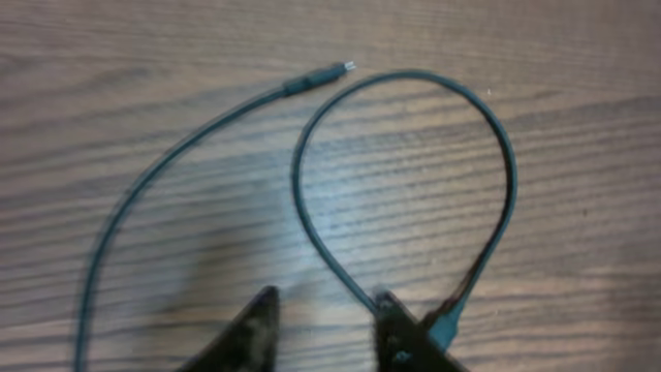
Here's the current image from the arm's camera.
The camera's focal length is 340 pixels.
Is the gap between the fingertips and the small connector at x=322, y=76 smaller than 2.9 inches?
No.

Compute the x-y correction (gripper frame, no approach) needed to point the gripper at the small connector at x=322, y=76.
Left by 0.2 inches / up by 1.8 inches.

